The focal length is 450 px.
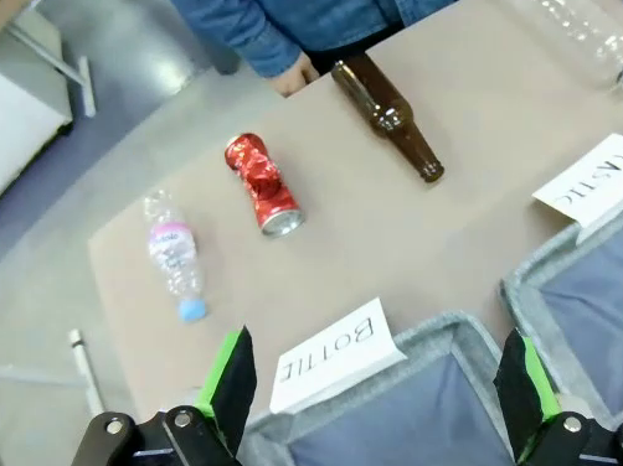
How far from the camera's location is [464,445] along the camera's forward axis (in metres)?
0.40

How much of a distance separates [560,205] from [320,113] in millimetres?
319

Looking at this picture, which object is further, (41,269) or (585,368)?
(41,269)

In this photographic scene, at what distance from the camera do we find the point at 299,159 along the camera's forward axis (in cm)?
55.7

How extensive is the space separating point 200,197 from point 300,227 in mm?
154

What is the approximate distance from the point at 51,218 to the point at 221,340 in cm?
187.4

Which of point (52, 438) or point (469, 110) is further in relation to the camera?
point (52, 438)

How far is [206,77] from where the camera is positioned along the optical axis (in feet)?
6.13

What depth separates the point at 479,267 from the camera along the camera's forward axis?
450 millimetres

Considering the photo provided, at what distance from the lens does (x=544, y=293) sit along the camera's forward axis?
413 millimetres

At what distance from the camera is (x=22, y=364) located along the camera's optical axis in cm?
179.7

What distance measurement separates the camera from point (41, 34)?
216.8cm

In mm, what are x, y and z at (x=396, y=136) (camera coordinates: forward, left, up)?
(483, -93, 107)

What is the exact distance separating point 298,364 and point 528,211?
292mm

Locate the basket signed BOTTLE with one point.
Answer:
(443,331)

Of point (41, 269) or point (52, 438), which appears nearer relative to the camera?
point (52, 438)

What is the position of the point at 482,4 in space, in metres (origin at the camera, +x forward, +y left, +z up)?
(0.536, -0.231, 0.319)

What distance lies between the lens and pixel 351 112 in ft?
1.81
